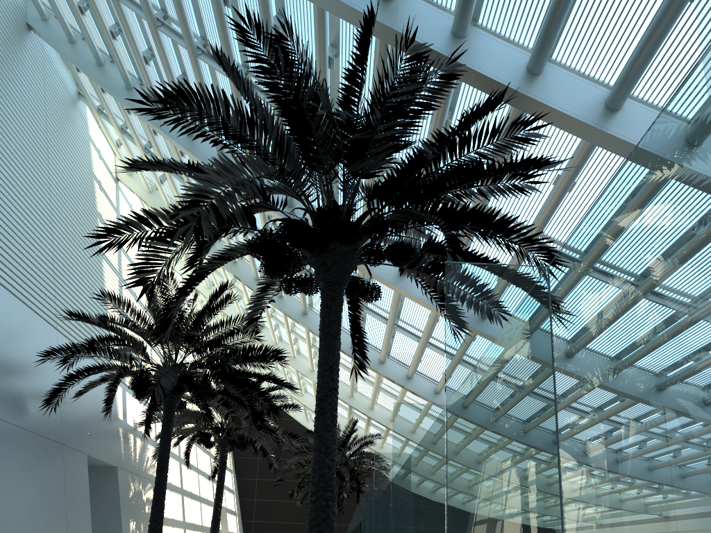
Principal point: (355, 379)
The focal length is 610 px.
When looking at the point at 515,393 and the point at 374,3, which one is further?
the point at 374,3

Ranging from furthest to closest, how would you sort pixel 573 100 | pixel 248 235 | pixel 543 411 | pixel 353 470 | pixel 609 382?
pixel 353 470 > pixel 248 235 > pixel 573 100 > pixel 543 411 > pixel 609 382

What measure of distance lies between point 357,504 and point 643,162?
49.7 ft

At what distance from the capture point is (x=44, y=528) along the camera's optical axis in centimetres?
1094

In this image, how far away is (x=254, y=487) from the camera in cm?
3591

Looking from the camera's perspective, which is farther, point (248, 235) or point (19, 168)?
point (248, 235)

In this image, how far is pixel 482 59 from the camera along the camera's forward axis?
22.4 ft

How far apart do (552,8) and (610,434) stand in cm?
556

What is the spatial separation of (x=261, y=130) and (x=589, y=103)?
12.0 feet

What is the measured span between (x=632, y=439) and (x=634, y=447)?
1.3 inches

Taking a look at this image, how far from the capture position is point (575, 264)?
8.54 feet

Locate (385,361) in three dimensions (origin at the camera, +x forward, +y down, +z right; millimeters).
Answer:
(18578, -527, 927)

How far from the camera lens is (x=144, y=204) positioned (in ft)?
71.6

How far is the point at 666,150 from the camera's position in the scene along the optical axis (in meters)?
1.88

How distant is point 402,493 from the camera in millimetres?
5447

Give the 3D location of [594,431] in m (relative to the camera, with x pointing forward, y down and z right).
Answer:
(2.33, 0.20, 0.92)

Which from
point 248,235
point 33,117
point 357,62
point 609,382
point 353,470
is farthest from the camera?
point 353,470

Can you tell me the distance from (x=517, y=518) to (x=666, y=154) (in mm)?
1519

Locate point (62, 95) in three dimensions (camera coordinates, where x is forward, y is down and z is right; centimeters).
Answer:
(1597, -749, -774)

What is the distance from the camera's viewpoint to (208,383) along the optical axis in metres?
12.0

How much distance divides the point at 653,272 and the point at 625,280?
19 cm

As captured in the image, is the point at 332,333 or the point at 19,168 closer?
the point at 332,333

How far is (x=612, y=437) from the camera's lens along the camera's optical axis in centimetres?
217
